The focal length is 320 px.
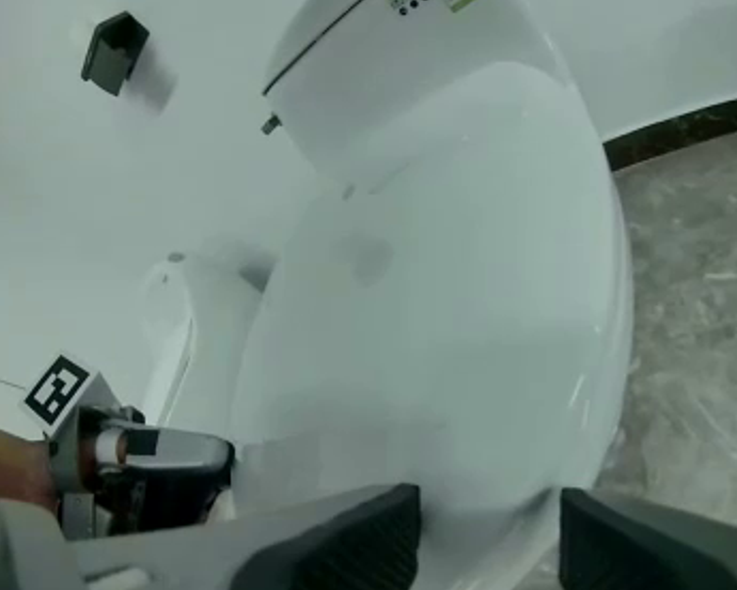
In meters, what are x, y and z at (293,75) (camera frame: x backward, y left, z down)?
(-0.451, 0.126, -0.314)

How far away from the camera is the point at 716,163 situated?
430 millimetres

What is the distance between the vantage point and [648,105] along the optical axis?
50.6 centimetres

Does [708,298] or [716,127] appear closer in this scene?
[708,298]

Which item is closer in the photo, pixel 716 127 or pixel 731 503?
pixel 731 503

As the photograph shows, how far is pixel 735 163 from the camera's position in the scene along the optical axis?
0.390 metres

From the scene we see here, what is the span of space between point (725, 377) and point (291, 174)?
114.0 cm

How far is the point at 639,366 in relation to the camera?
15.20 inches

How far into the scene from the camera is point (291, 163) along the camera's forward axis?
37.71 inches

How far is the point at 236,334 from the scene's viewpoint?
3.443 ft

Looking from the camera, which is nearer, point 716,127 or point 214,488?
point 214,488

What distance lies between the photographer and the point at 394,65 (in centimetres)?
39.5

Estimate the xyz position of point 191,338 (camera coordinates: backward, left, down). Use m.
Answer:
(-0.942, 0.514, 0.114)

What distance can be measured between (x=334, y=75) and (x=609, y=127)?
635mm

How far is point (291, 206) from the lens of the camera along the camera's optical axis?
108.9cm

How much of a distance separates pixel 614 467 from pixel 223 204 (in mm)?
1310

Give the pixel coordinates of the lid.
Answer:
(443,319)

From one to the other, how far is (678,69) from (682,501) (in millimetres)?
865
